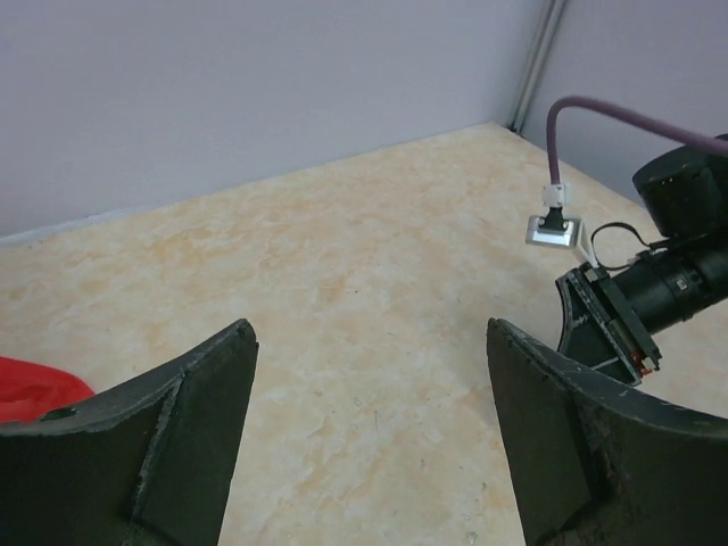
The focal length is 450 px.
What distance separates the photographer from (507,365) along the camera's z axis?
0.410ft

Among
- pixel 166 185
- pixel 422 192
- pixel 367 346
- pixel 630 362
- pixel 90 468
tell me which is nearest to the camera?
pixel 90 468

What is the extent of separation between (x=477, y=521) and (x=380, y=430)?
0.350 feet

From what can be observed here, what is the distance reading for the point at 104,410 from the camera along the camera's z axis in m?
0.076

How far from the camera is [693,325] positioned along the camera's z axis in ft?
1.756

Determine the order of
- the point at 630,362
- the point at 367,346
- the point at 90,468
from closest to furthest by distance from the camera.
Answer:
1. the point at 90,468
2. the point at 630,362
3. the point at 367,346

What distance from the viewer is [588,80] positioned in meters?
0.803

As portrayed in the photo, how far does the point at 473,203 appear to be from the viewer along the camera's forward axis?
0.686 metres

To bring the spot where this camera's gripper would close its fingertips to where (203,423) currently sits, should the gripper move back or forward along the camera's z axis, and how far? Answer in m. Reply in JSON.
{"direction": "back", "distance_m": 0.047}

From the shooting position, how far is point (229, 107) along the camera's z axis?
587 millimetres

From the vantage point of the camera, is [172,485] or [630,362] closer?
[172,485]

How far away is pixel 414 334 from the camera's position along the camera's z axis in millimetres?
486

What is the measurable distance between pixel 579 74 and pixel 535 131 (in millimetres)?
140

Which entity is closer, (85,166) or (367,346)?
(367,346)

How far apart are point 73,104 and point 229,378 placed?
20.12 inches

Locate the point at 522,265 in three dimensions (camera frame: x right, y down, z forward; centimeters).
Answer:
(20.2, -1.1, 58.7)

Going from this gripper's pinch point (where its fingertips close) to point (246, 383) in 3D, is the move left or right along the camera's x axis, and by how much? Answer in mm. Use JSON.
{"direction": "left", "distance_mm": 39}

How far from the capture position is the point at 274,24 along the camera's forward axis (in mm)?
553

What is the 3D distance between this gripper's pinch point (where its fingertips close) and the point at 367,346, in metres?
0.324

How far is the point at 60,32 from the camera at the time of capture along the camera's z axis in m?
0.440

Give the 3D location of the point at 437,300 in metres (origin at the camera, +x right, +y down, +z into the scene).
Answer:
(0.080, 0.032, 0.526)

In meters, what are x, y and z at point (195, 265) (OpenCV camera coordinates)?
(-0.210, -0.010, 0.532)

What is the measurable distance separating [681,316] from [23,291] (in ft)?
2.091

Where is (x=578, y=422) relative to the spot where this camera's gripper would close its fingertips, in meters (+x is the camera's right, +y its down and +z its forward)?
(0.038, 0.009, -0.067)

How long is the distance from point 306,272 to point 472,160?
1.336 ft

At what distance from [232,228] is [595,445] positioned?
0.566 metres

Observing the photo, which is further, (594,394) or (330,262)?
(330,262)
